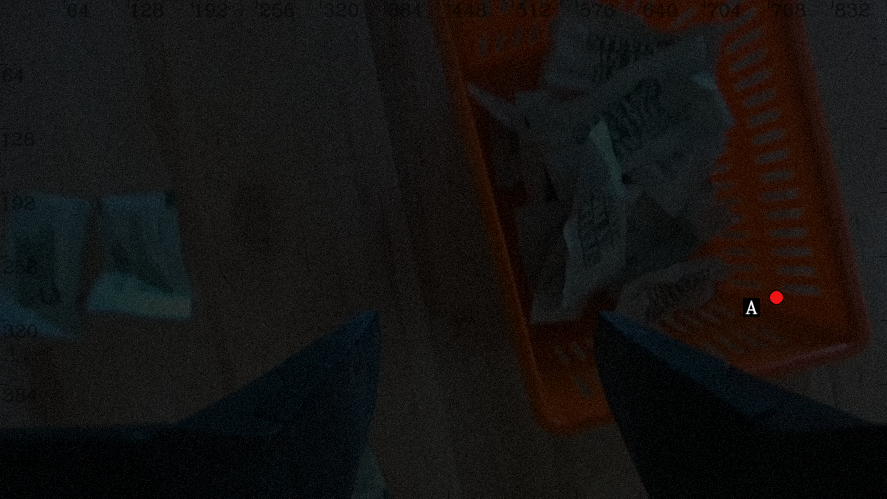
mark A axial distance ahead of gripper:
0.058 meters
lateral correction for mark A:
right
